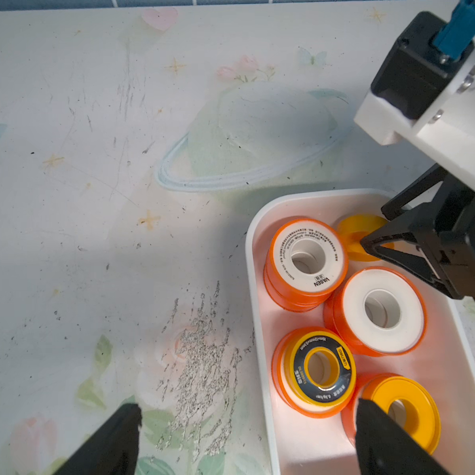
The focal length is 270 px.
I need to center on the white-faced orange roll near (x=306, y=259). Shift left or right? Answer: right
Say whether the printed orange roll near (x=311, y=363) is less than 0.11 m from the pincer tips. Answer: no
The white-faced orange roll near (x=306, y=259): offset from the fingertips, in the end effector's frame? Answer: 0.058 m to the right, 0.034 m down, 0.164 m forward
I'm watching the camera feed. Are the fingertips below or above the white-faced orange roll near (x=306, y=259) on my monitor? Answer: below
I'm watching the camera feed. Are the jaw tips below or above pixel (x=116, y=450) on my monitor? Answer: above
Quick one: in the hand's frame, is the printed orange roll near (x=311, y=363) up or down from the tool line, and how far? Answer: 0.096 m down
